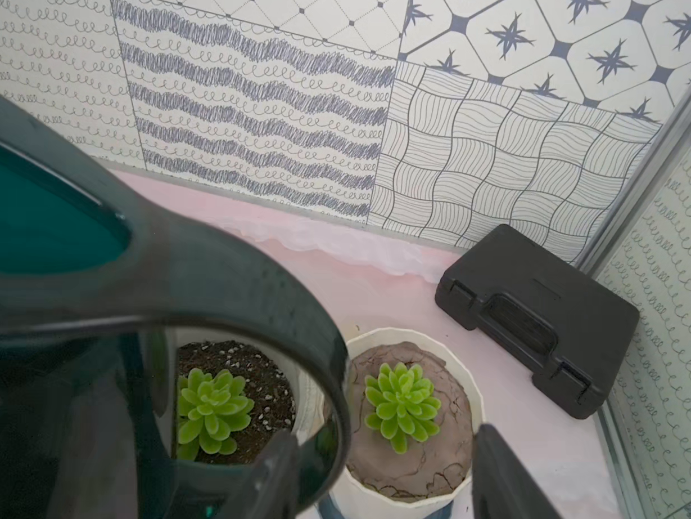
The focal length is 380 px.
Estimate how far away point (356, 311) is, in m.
0.528
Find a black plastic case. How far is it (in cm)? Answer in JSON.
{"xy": [511, 290], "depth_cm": 52.1}
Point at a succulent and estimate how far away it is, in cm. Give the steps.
Location: (398, 394)
Endpoints: (367, 426), (432, 384)
Size in the image = √((432 − 367)² + (426 − 384)²) = 77 px
True size ≈ 6.1 cm
Distance from the camera = focal length × true size ÷ size in the image = 380 × 6.1 ÷ 77 = 30.1 cm
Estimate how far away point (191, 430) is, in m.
0.258
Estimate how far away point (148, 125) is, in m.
0.635
